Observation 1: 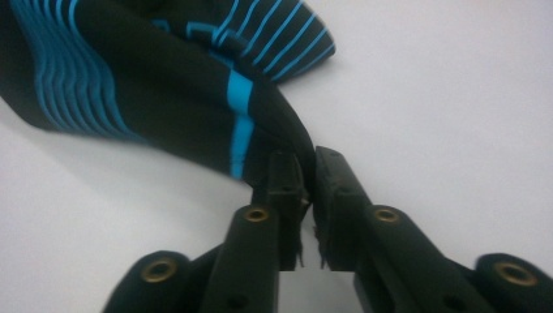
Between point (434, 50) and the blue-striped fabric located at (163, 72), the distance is 0.202 m.
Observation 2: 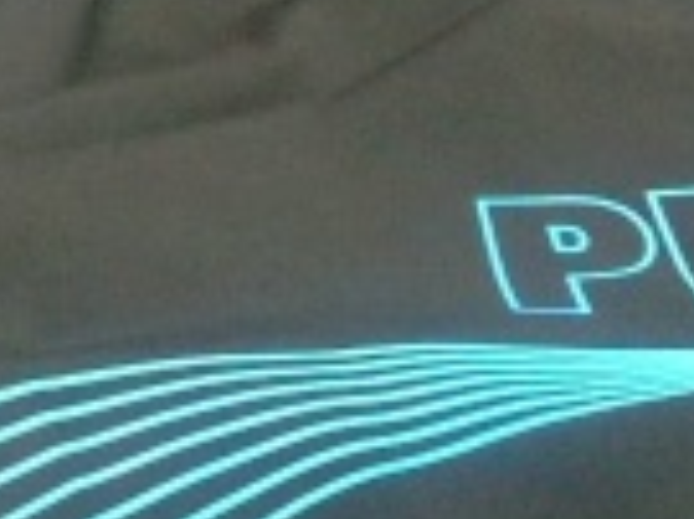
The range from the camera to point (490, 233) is 0.231 m.
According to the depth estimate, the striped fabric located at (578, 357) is 0.204 m from the camera.
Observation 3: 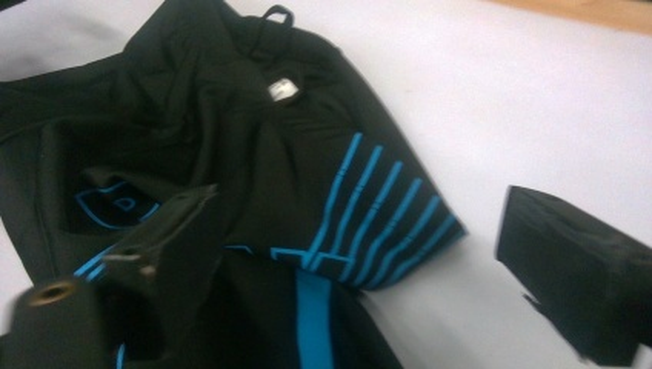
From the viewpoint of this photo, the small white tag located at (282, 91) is 0.251 m away.
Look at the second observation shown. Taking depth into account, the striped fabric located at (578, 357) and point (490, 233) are 0.037 m apart.
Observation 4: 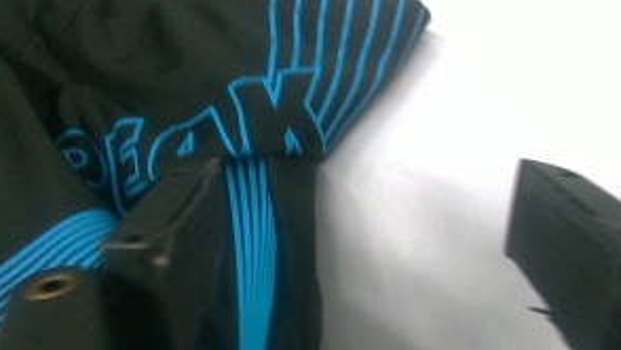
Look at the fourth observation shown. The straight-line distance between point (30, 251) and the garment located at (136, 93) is 0.084 m.
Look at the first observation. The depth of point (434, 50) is 0.216 m.
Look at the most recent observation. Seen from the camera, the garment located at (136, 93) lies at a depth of 0.198 m.
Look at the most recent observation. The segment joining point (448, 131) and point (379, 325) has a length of 0.083 m.
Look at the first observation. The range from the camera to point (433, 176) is 0.159 m.
